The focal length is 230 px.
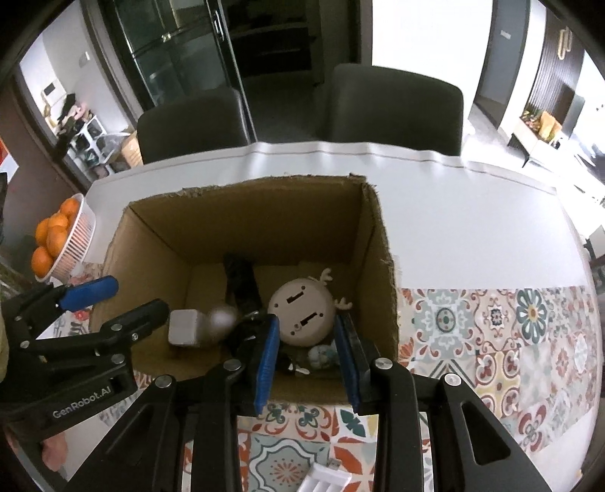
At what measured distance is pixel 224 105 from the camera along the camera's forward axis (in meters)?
0.412

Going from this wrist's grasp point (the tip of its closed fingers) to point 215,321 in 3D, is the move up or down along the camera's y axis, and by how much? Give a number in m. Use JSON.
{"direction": "down", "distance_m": 0.031}

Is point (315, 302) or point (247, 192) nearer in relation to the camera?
point (247, 192)

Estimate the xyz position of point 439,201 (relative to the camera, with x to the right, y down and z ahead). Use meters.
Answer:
(0.224, -0.099, 0.336)

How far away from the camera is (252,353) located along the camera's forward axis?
86 mm

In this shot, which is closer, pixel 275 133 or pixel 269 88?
pixel 275 133

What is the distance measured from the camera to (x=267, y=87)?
210.4cm

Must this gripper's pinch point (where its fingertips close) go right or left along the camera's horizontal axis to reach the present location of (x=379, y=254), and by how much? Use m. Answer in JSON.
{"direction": "right", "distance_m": 0.047}

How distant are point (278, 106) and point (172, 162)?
179.1cm

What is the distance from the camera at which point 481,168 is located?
370 millimetres

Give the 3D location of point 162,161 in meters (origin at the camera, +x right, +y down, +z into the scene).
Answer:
(-0.368, -0.254, 0.475)

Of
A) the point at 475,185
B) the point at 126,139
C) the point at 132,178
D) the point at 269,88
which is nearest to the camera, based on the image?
the point at 475,185

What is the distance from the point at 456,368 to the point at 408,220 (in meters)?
0.220

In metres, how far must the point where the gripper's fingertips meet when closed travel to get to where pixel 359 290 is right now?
0.119

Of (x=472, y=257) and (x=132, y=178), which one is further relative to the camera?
(x=132, y=178)

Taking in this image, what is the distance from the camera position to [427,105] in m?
0.435

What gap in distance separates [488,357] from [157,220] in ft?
1.422

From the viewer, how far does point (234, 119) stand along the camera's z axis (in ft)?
1.420

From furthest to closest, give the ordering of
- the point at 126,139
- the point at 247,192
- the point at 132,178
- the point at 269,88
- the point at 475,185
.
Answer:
the point at 269,88
the point at 126,139
the point at 132,178
the point at 475,185
the point at 247,192

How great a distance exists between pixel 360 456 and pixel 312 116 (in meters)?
2.038

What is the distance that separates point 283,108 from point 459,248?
6.722ft

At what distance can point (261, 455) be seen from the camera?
198mm

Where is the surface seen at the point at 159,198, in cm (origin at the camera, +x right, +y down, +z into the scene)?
(-13.4, -5.7, 17.8)

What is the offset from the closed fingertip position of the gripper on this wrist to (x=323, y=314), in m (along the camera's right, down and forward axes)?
(0.016, 0.016, 0.094)

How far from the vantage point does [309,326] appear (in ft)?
0.719

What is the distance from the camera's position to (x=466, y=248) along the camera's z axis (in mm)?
293

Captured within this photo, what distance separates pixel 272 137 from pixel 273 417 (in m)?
1.736
